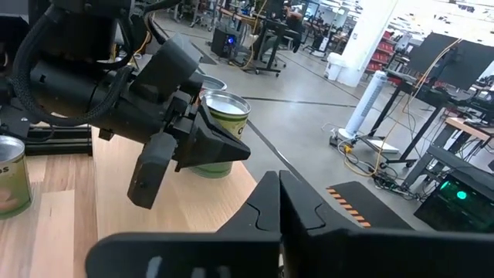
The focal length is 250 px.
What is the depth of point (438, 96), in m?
2.402
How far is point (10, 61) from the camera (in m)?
0.216
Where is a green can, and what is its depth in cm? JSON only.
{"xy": [228, 106], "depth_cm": 32.9}
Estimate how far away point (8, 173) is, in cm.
32.6
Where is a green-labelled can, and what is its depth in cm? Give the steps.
Pixel: (14, 178)
Edge pixels: (15, 138), (15, 215)
Apparent size = 215 − 138 = 77 px
Real size ≈ 11.1 cm
Distance = focal length × real size ÷ apparent size = 250 × 11.1 ÷ 77 = 36.0 cm
